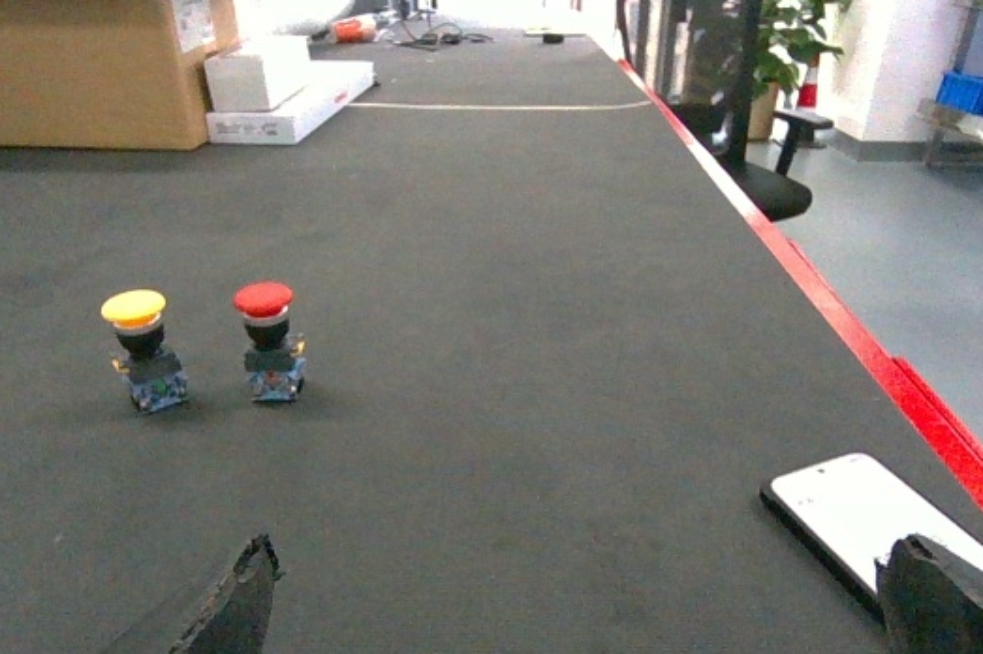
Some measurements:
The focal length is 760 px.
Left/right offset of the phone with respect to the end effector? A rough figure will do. Close to 7 in right.
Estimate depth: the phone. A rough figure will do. Its depth is about 17 in.
